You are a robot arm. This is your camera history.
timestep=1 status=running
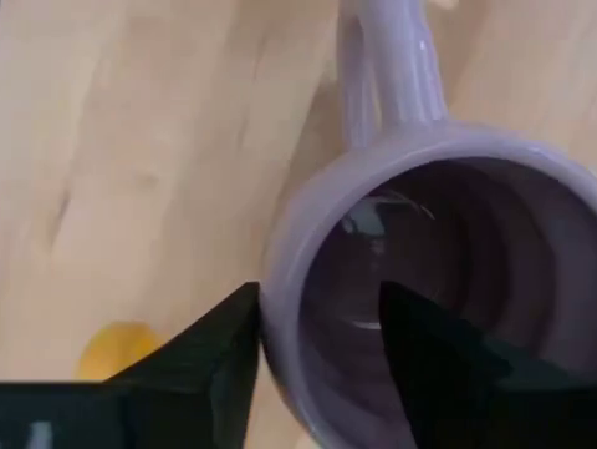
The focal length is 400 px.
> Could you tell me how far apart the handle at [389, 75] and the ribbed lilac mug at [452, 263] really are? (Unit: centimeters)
approx. 6.9 centimeters
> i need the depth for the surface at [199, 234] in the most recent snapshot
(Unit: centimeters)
approx. 17.8 centimeters
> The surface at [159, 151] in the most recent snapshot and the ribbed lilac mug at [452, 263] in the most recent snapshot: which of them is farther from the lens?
the surface at [159, 151] in the most recent snapshot
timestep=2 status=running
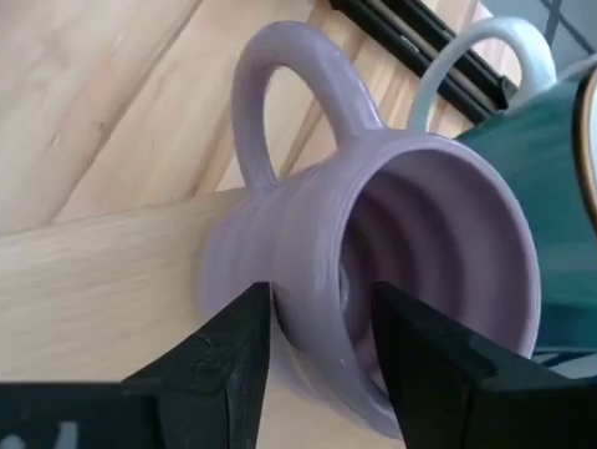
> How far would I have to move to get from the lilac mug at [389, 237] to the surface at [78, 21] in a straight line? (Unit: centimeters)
approx. 31.1 centimeters
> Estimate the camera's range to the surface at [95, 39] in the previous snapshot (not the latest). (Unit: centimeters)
approx. 17.0 centimeters
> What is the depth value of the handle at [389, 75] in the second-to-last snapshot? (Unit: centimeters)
approx. 8.6 centimeters
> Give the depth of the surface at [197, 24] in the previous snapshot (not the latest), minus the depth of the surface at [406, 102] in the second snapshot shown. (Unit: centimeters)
-29.1 centimeters
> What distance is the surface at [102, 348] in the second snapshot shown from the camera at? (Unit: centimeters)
approx. 15.5 centimeters
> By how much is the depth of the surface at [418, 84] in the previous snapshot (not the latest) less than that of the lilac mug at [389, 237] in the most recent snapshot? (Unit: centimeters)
6.8 centimeters
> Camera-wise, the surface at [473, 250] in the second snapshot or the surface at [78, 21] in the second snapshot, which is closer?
the surface at [473, 250] in the second snapshot
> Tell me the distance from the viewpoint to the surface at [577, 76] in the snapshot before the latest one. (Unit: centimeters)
approx. 17.9 centimeters
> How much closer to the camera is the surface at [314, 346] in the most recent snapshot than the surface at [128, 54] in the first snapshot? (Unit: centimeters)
7.2 centimeters
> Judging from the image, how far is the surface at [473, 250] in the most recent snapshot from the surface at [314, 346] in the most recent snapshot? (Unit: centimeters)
approx. 6.8 centimeters
